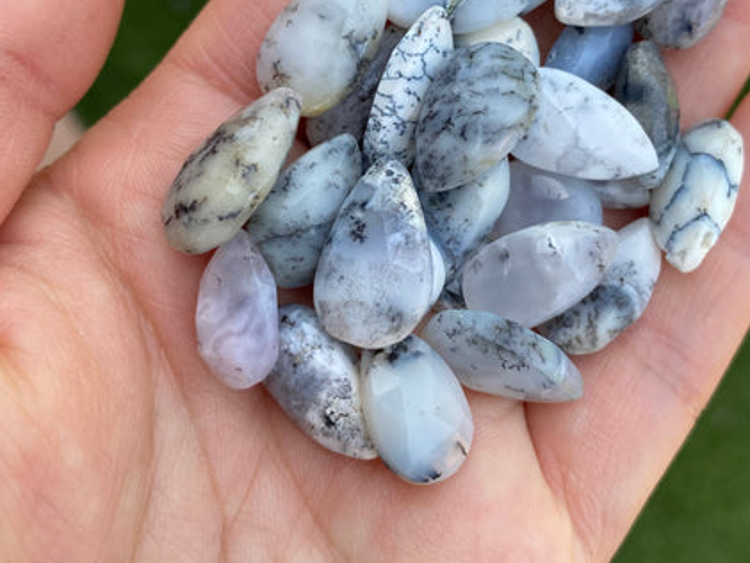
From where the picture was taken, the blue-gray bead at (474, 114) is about 17.4 cm away.
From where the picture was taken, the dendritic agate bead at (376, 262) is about 17.1 cm away.
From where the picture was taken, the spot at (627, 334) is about 18.7 cm away.
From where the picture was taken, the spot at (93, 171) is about 17.6 cm away.
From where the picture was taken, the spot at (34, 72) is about 16.7 cm away.
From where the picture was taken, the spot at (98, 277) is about 16.8 cm away.
